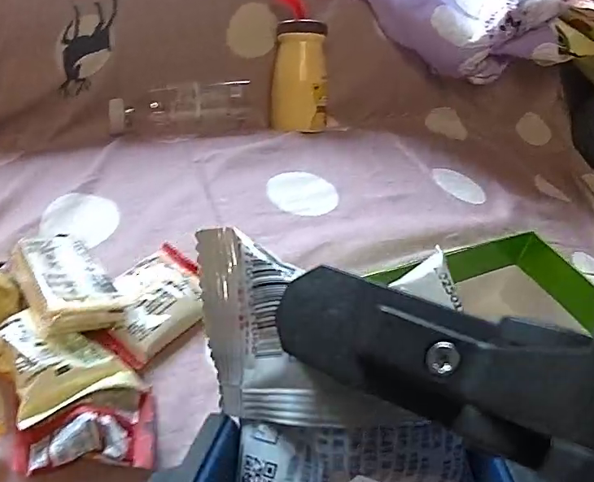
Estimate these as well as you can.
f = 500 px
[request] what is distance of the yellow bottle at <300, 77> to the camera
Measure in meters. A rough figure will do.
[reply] 0.56 m
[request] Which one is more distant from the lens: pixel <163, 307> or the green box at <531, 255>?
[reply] the green box at <531, 255>
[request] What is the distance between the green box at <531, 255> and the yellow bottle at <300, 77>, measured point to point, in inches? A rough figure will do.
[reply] 13 in
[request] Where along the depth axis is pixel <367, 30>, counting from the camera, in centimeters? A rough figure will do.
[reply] 60 cm
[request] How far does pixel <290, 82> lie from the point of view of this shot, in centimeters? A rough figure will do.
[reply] 57 cm
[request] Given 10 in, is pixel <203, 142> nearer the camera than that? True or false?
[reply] false
